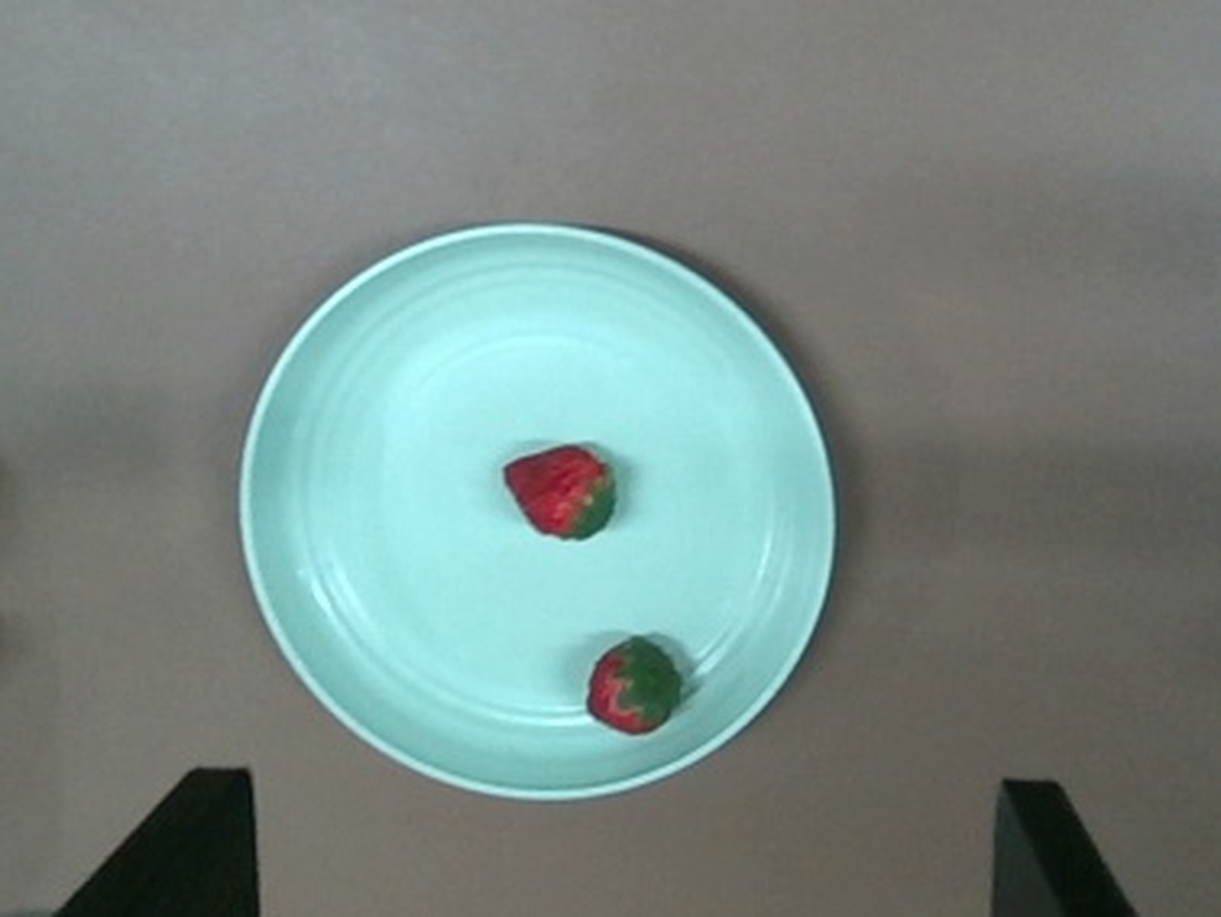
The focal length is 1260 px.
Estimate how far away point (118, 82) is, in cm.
42.1
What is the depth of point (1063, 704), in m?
0.45
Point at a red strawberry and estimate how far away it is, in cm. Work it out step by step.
Position in the image: (561, 490)
Opposite edges: (521, 508), (613, 477)
Apparent span = √((613 - 521)² + (508 - 477)²) = 97 px
Actual span ≈ 3.2 cm
Depth = focal length · actual span / apparent span = 1260 · 3.2 / 97 = 41.6 cm
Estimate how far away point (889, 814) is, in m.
0.46
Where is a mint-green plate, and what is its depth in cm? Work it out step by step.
Position in the image: (448, 630)
Opposite edges: (260, 604), (813, 419)
Apparent span = √((813 - 260)² + (604 - 419)²) = 583 px
Actual span ≈ 19.8 cm
Depth = focal length · actual span / apparent span = 1260 · 19.8 / 583 = 42.8 cm
